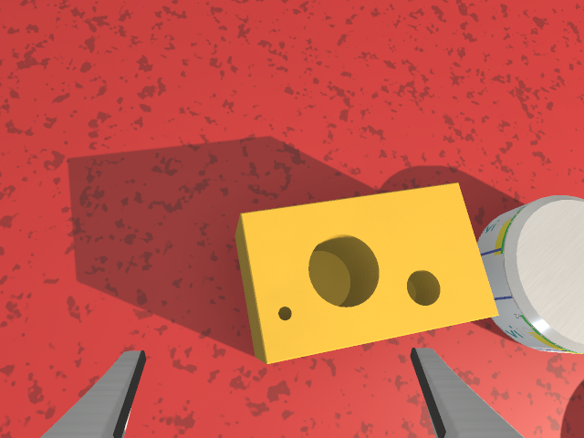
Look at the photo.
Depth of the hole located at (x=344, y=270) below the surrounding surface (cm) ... 4
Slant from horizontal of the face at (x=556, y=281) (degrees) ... 0
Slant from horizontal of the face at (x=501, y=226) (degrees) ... 90
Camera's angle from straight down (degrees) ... 18
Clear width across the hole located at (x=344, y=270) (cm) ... 3
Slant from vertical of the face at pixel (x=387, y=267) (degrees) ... 90
